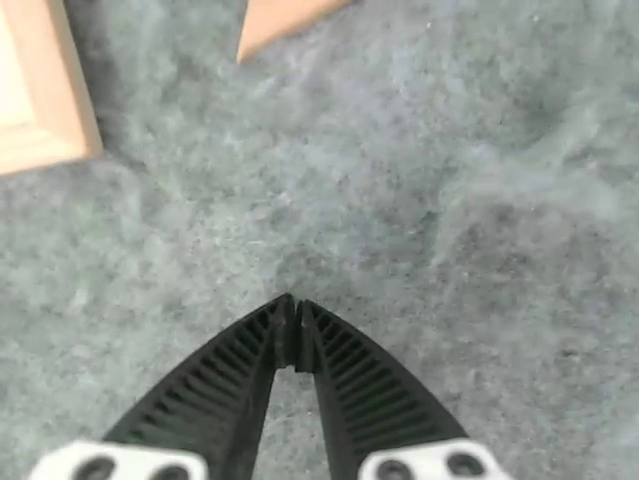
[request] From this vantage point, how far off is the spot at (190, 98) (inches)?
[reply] Maybe 4.5 in.
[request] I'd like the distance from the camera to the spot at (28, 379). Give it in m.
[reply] 0.123 m or so.
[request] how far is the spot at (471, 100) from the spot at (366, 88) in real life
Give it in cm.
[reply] They're about 2.8 cm apart.
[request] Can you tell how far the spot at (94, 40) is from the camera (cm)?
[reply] Looks like 11.1 cm.
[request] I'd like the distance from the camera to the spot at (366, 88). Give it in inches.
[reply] Depth: 4.6 in.
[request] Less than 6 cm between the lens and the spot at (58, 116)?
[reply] No.
